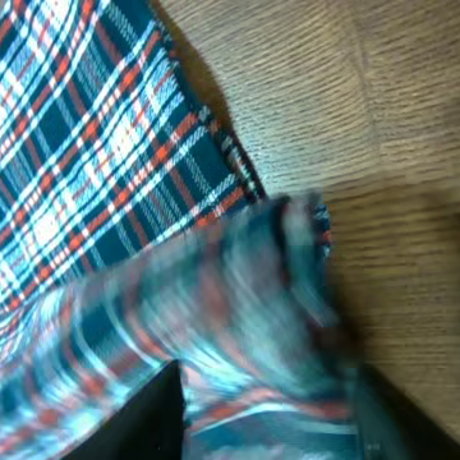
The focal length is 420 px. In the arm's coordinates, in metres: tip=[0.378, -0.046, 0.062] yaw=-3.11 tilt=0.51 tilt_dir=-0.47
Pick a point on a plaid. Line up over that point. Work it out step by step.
Plaid: pixel (221, 291)
Going straight down, the gripper lands at: (362, 287)
Error right in the picture ≈ -0.035 m
Error up in the picture ≈ 0.006 m
Picture right, in the arm's axes = (cos(yaw), sin(yaw)) = (cos(-3.11), sin(-3.11)) = (-1.000, -0.032)
Picture up, in the arm's axes = (-sin(yaw), cos(yaw)) = (0.032, -1.000)
Move = error right * picture right + error up * picture up = -0.035 * (-1.000, -0.032) + 0.006 * (0.032, -1.000) = (0.035, -0.005) m
Goal = tip + move = (0.378, -0.046) + (0.035, -0.005) = (0.413, -0.051) m
Length of the move = sqrt(0.035^2 + (-0.005)^2) = 0.035 m
Lined up before the move (within 0.02 m)? 0.035 >= 0.02, so no
